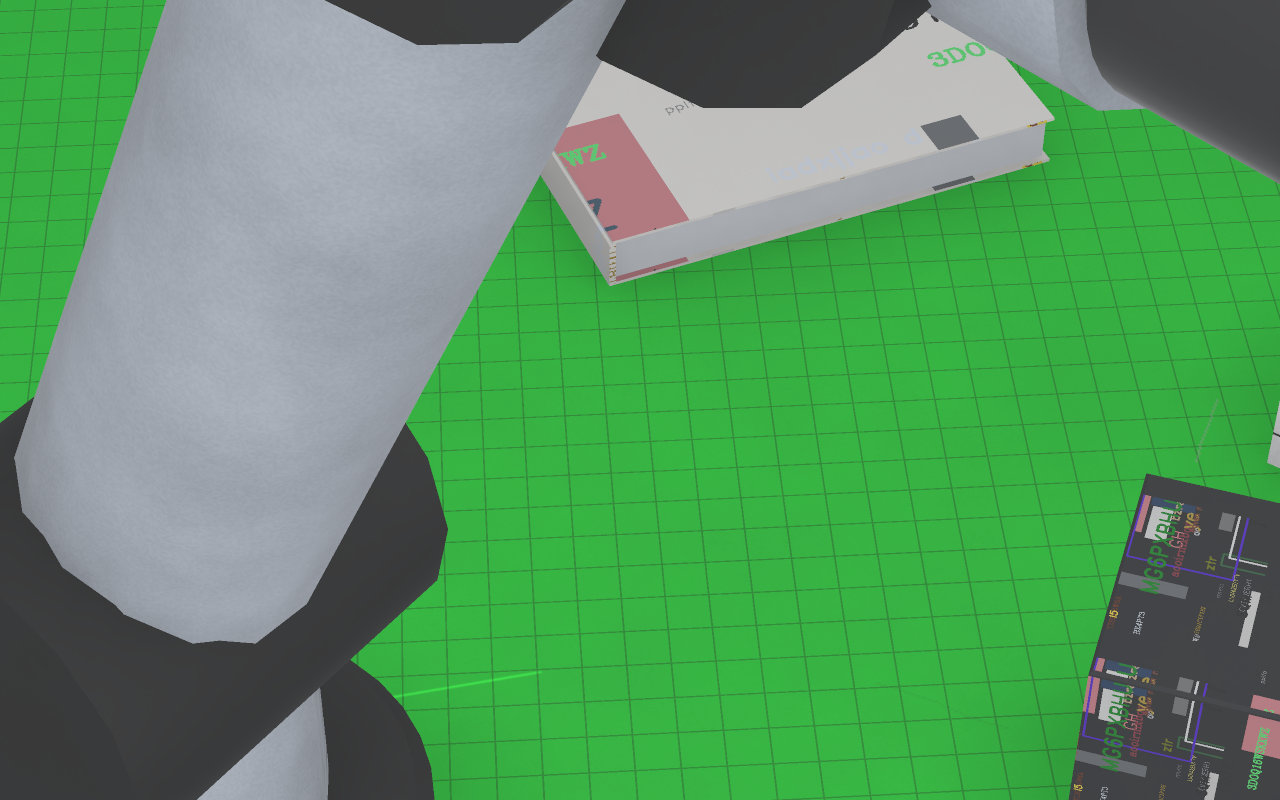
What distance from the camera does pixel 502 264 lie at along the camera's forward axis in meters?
0.871

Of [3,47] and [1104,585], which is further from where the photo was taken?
[3,47]

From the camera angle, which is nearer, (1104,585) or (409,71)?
(409,71)

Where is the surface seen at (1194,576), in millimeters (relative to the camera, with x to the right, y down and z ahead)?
(123, 39, 682)

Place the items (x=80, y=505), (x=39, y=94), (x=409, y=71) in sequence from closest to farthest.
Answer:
(x=409, y=71), (x=80, y=505), (x=39, y=94)

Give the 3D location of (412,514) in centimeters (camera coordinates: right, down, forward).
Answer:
(-4.7, 2.4, 63.4)

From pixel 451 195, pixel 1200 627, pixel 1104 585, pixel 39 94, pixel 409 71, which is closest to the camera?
pixel 409 71

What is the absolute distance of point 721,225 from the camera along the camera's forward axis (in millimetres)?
869

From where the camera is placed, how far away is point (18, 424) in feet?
2.020

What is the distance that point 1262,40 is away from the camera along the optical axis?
37.5 centimetres

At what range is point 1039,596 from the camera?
0.781m

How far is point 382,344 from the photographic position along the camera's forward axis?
505 mm

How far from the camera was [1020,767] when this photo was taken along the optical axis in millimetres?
742

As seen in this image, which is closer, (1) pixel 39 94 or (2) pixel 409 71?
(2) pixel 409 71

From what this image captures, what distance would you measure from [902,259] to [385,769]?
0.828 ft

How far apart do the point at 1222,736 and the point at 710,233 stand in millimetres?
261

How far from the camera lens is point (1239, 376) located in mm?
839

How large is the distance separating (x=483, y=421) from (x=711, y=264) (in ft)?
0.291

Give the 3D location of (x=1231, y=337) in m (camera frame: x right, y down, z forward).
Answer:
(0.163, -0.017, 0.850)

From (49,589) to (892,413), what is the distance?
307 millimetres

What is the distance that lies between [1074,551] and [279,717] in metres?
0.249

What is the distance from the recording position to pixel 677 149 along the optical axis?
881 millimetres

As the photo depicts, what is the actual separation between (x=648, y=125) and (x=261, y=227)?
16.59 inches
